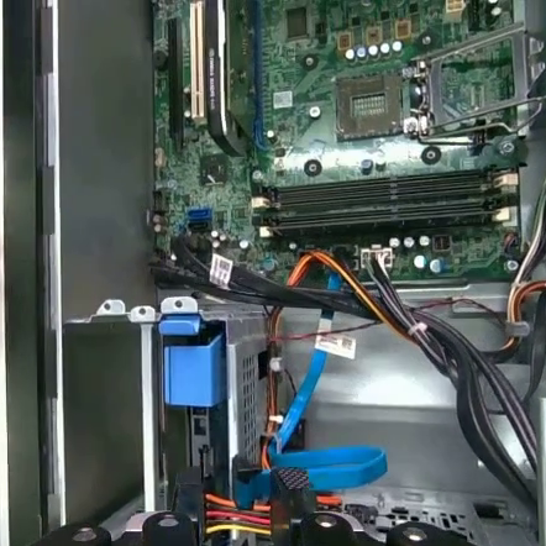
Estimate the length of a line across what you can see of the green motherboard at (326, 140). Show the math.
Real size ≈ 24.6 cm
Edge pixels: (156, 140), (519, 140)
Apparent size = 519 − 156 = 363 px
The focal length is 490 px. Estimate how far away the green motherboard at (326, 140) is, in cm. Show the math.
Depth = focal length × real size ÷ apparent size = 490 × 24.6 ÷ 363 = 33.2 cm
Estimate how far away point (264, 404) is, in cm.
28.2
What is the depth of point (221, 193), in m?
0.360
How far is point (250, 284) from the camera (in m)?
0.283
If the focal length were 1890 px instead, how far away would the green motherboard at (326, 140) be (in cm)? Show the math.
Depth = focal length × real size ÷ apparent size = 1890 × 24.6 ÷ 363 = 128.1 cm
